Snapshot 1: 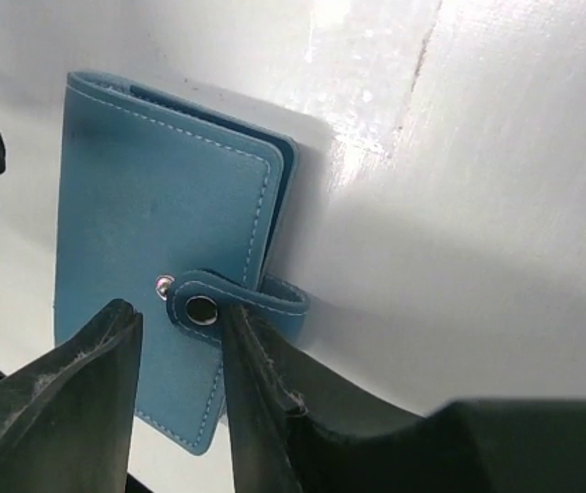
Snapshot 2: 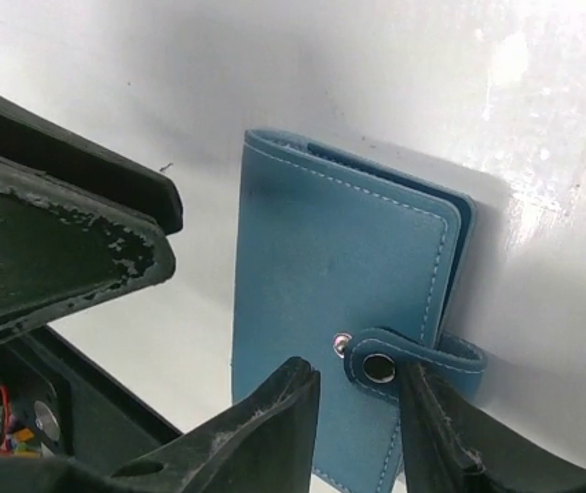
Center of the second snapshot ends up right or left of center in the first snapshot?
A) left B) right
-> A
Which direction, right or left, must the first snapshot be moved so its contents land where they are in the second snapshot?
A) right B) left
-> A
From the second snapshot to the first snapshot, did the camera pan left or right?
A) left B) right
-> B
